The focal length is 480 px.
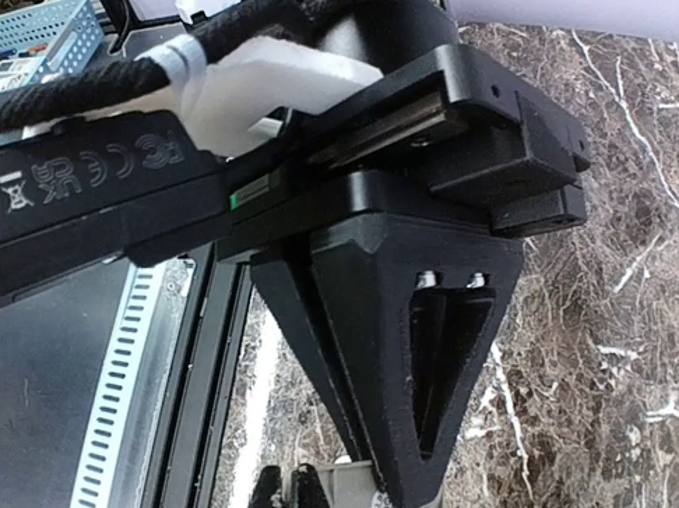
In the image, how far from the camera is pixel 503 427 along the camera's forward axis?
33.6 centimetres

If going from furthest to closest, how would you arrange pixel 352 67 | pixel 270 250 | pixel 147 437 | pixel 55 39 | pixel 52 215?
pixel 55 39, pixel 147 437, pixel 270 250, pixel 352 67, pixel 52 215

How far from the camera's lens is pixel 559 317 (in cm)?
37.0

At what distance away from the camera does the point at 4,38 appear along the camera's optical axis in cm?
64.6

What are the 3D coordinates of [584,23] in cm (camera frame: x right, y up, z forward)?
(35.9, 32.2, 57.1)

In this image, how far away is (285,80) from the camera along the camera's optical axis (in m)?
0.089

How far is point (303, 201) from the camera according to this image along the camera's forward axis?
0.110m

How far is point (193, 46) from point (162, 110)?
1.2cm

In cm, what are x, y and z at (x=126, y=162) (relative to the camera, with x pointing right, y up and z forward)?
(-3.3, 1.4, 6.9)

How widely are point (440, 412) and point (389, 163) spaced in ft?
0.217

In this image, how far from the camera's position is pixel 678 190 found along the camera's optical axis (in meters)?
0.410

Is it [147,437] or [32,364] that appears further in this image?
[32,364]

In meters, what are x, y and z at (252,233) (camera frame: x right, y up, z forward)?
(-0.023, 0.005, 0.126)

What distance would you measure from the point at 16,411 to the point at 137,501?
0.530ft

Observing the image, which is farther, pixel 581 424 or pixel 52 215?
pixel 581 424

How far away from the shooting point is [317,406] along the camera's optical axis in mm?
359

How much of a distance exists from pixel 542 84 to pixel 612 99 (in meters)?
0.086

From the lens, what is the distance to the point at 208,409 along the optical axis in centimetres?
36.5

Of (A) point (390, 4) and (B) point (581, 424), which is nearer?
(A) point (390, 4)

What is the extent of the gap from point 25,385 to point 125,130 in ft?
1.435

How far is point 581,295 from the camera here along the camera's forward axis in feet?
1.235

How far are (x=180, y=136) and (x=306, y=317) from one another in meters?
0.056

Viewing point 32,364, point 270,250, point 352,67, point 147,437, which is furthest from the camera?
point 32,364
